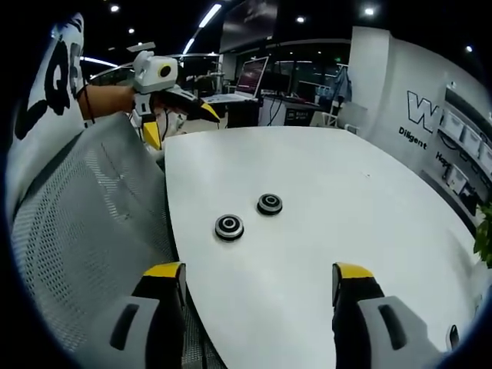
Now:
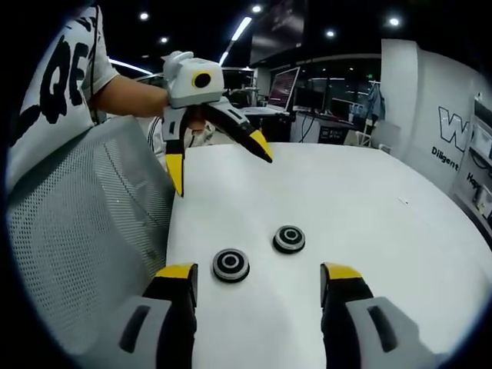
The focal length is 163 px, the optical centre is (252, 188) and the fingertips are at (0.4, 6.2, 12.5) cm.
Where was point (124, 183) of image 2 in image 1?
[120, 176]
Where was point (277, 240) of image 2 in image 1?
[260, 204]
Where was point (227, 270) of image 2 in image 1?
[227, 230]
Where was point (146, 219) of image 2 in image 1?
[142, 207]
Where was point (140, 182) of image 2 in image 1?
[134, 173]
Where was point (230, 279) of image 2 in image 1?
[230, 237]
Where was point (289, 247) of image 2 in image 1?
[270, 209]
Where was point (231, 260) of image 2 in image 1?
[229, 222]
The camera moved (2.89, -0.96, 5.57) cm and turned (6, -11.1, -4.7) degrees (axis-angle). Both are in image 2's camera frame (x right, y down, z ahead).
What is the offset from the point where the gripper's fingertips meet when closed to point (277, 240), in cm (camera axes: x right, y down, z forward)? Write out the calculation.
Same point in image 1: (260, 204)
Lens distortion: too large to triangulate
Estimated depth ≈ 20.6 cm
Right of the camera ≈ 3.2 cm
Down from the camera ≈ 6.8 cm
Offset = (right, down, depth) − fingertips = (3.2, 6.8, 20.6) − (0.4, 6.2, 12.5) = (2.8, 0.6, 8.1) cm
Between the fingers? no
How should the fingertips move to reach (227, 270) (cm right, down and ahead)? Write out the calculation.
Same point in image 1: (227, 230)
Lens distortion: small
With the camera's turn undone = (227, 230) rotated by (-6, 11.1, 4.7) degrees = (254, 247)
Disparity in x = 254 − 227 = 27 px
Pixels from centre = 254 − 252 = 2 px
Depth = (focal length × move right − pixels from centre × move ahead) / disparity = (163 × 2.89 − 2 × 5.57) / 27 = (471.07 − 11.14) / 27 = 459.93 / 27 = 17.0 cm
Right of the camera ≈ -2.9 cm
Down from the camera ≈ 9.6 cm
Offset = (right, down, depth) − fingertips = (-2.9, 9.6, 17.0) − (0.4, 6.2, 12.5) = (-3.3, 3.4, 4.5) cm
Between the fingers? no
